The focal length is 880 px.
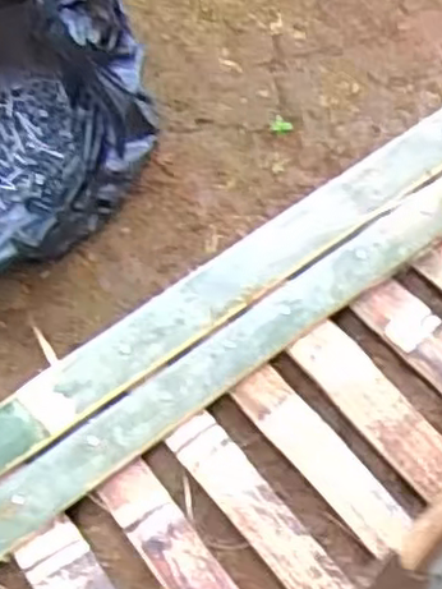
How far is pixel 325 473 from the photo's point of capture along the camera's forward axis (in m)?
0.44

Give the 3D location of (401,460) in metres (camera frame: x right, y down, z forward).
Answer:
(0.089, 0.082, 0.442)

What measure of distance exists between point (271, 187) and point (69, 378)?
0.17 m

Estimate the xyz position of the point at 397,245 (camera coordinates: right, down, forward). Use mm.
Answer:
(96, -26, 489)

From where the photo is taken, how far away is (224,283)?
47.4 cm

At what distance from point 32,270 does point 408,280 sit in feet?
0.69

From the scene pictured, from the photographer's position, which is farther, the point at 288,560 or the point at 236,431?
the point at 236,431

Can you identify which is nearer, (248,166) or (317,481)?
(317,481)

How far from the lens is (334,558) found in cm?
43.4

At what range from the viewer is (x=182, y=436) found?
17.41 inches

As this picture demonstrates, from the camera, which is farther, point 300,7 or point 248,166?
point 300,7

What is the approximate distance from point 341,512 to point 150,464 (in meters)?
0.10

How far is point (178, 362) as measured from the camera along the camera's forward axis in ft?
1.49

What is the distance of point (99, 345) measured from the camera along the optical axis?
45.1 centimetres

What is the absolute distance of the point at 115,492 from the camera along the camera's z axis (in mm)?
430

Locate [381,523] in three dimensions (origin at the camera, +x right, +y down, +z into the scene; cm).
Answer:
(7.7, 11.1, 43.1)

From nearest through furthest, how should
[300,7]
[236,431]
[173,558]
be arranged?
[173,558]
[236,431]
[300,7]

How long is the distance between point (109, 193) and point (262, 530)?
0.21 metres

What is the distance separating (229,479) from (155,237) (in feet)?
0.50

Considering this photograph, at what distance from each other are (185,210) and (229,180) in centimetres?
3.3

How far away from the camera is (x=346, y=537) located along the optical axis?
1.426 feet

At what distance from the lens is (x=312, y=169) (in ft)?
1.77

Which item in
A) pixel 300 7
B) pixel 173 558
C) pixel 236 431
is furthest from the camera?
pixel 300 7
